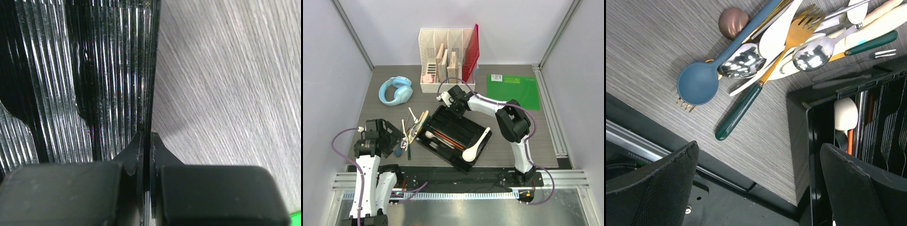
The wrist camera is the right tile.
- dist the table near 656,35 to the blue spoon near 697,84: 6 centimeters
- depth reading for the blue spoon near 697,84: 22 centimeters
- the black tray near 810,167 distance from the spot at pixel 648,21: 23 centimeters
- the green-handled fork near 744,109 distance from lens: 25 centimeters
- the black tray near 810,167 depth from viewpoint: 27 centimeters
